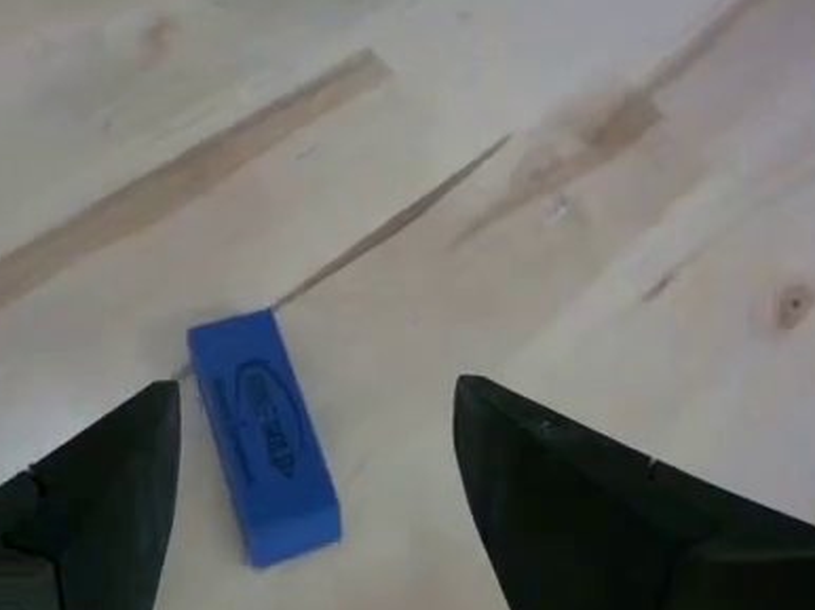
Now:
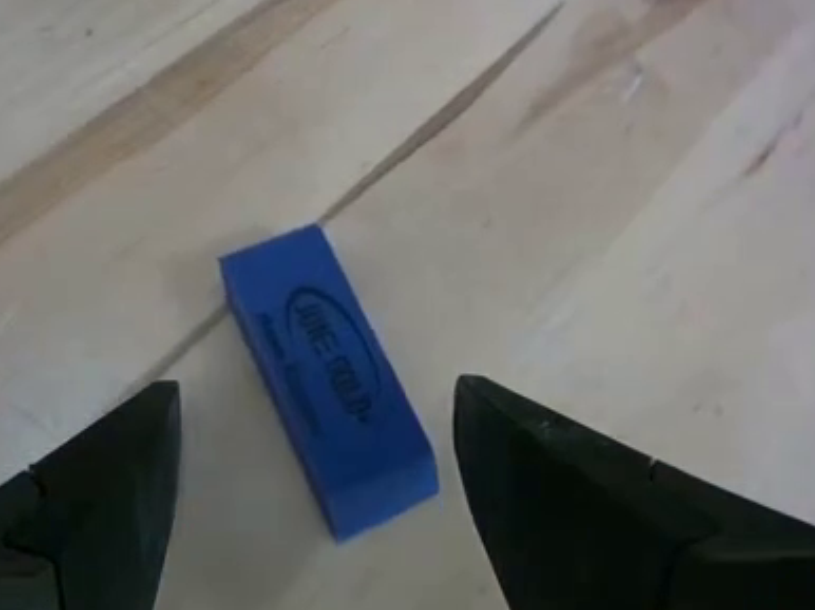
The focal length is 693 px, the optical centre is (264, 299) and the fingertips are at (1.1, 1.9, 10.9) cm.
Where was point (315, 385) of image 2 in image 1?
[252, 441]
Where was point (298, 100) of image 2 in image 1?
[271, 200]
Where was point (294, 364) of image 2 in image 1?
[237, 422]
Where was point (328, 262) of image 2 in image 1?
[275, 342]
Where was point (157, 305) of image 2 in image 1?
[130, 361]
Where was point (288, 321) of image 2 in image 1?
[237, 387]
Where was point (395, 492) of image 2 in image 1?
[306, 535]
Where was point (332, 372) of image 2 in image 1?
[267, 433]
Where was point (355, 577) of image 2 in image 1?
[272, 603]
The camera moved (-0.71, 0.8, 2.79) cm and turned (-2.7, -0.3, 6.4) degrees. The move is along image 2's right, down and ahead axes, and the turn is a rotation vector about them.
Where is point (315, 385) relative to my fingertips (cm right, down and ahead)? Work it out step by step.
Same point in image 1: (252, 441)
Lens distortion: small
Without the rotation = (252, 441) rotated by (2.7, 0.3, -6.4) degrees = (270, 408)
Parallax in x = 270 - 315 = -45 px
Pixels from centre = 270 - 264 = 6 px
Depth = (focal length × move right - pixels from centre × move ahead) / parallax = (693 × (-0.71) - 6 × 2.79) / (-45) = (-492.03 - 16.74) / (-45) = -508.77 / (-45) = 11.3 cm
Right of the camera = (x - centre x) × depth / focal length = (315 - 264) × 11.3 / 693 = 0.8 cm
Down from the camera = (y - centre y) × depth / focal length = (385 - 299) × 11.3 / 693 = 1.4 cm
Offset = (right, down, depth) - fingertips = (0.8, 1.4, 11.3) - (1.1, 1.9, 10.9) = (-0.3, -0.5, 0.4) cm
If I closed now, would that point be between the fingertips? maybe
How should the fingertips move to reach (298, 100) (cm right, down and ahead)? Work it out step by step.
Same point in image 1: (271, 200)
Lens distortion: small
Without the rotation = (271, 200) rotated by (2.7, 0.3, -6.4) degrees = (262, 166)
Parallax in y = 166 - 100 = 66 px
Pixels from centre = 166 - 299 = -133 px
Depth = (focal length × move down - pixels from centre × move ahead) / parallax = (693 × 0.8 - (-133) × 2.79) / 66 = (554.4 - (-371.07)) / 66 = 925.47 / 66 = 14.0 cm
Right of the camera = (x - centre x) × depth / focal length = (298 - 264) × 14.0 / 693 = 0.7 cm
Down from the camera = (y - centre y) × depth / focal length = (100 - 299) × 14.0 / 693 = -4.0 cm
Offset = (right, down, depth) - fingertips = (0.7, -4.0, 14.0) - (1.1, 1.9, 10.9) = (-0.4, -5.9, 3.1) cm
If I closed now, would that point be between the fingertips? no
